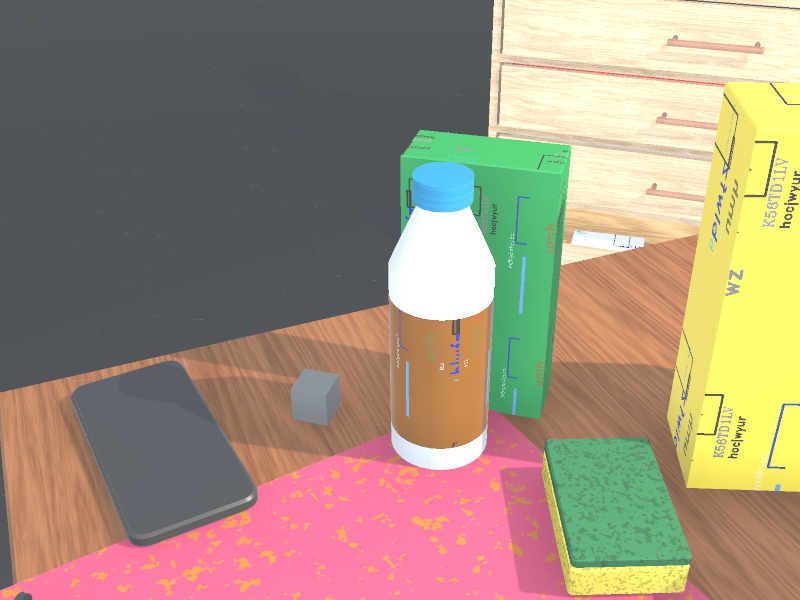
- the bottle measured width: 52 mm
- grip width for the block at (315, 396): 29 mm
